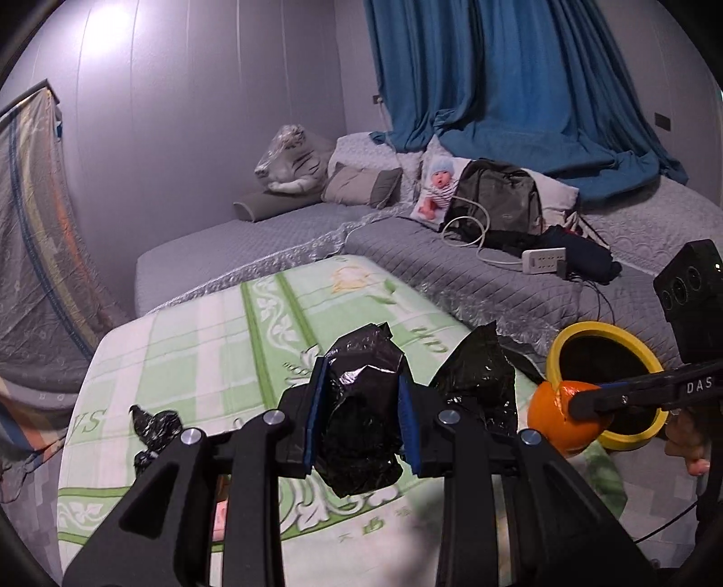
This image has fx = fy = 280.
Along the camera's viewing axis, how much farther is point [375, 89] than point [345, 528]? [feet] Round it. Depth-wise, point [375, 89] exceeds point [345, 528] by 5 feet.
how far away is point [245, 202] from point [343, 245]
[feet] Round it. Point [245, 202] lies at a distance from point [343, 245] of about 3 feet.
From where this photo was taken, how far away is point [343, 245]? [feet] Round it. Measured from the camera, point [343, 245] is 4 feet away.
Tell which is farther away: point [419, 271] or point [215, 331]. Seen from the camera, of point [419, 271] and point [215, 331] the further one is point [419, 271].
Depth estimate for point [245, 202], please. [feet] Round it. Point [245, 202] sits 5 feet from the camera.
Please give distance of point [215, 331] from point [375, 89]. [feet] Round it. A string stretched from point [215, 331] to point [375, 89] would measure 7 feet.
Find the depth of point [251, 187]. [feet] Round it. Point [251, 187] has a depth from the camera of 6 feet.
